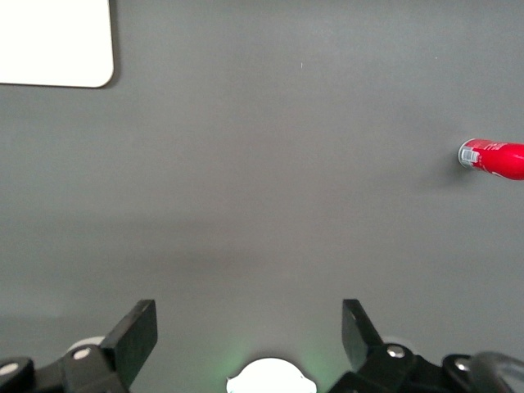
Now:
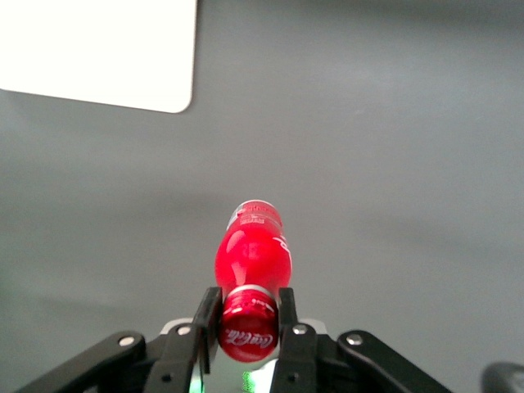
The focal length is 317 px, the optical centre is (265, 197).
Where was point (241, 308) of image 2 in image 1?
moved
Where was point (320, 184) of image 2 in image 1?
[272, 147]
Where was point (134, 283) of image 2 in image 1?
[83, 290]
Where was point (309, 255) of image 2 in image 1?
[274, 231]
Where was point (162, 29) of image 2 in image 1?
out of view
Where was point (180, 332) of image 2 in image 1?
on the gripper
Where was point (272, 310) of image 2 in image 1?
moved
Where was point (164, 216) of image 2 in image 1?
[106, 207]
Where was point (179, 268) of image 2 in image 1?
[131, 265]
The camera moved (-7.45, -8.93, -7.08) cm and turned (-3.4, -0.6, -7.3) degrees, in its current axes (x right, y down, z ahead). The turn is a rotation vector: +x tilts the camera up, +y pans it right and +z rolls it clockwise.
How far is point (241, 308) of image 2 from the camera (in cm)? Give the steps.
Match in image 1: it moved, so can't triangulate
Depth by eye ≈ 14.0 cm
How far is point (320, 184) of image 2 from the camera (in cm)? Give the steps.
Match in image 1: (272, 147)
Lens distortion: small
Without the rotation = (272, 147) rotated by (3.4, 0.6, 7.3) degrees = (283, 129)
Shift in y = 129 − 184 = -55 px
Pixels from centre = 129 − 197 = -68 px
Depth = (focal length × move down − pixels from centre × move ahead) / shift = (317 × (-8.93) − (-68) × (-7.08)) / (-55) = (-2830.81 − 481.44) / (-55) = -3312.25 / (-55) = 60.2 cm
